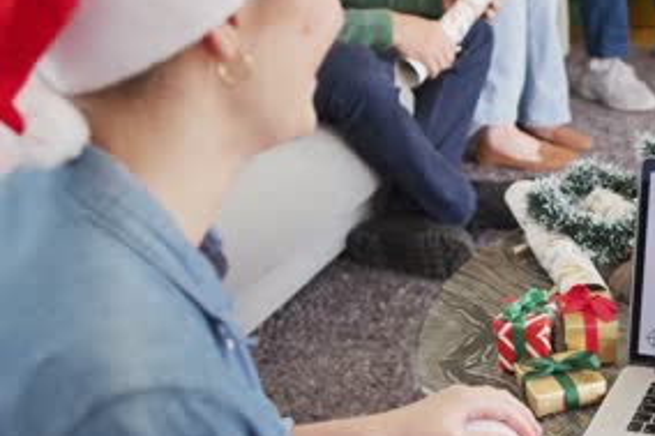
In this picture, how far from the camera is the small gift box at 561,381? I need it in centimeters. 255.4 cm
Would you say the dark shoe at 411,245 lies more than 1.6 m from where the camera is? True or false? true
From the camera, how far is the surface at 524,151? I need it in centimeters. 412.1 cm
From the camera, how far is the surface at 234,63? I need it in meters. 2.178 m
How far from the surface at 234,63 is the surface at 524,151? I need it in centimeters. 196.4 cm
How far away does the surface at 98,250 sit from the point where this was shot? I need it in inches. 82.7 in
